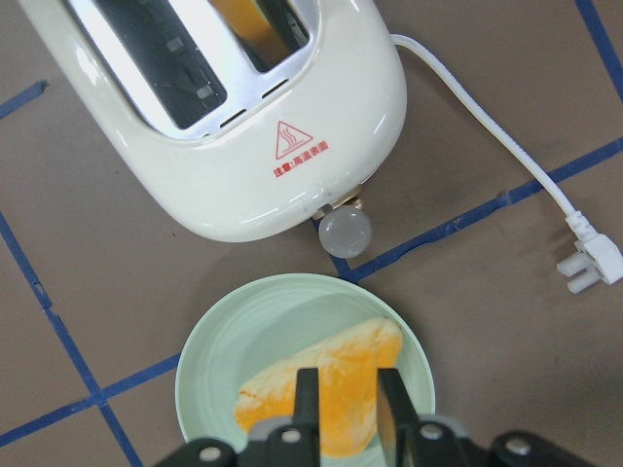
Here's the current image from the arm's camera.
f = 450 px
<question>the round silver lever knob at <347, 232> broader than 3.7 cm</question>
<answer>nope</answer>
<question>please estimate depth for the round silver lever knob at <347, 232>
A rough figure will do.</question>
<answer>Roughly 8 in.</answer>
